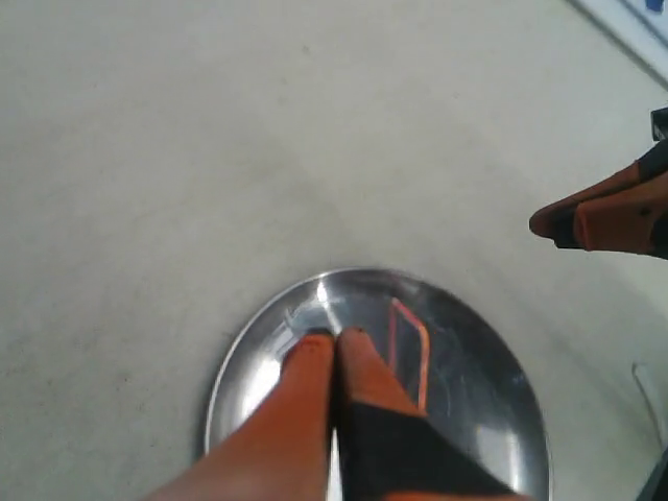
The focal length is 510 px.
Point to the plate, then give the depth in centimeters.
(239, 350), 39 cm
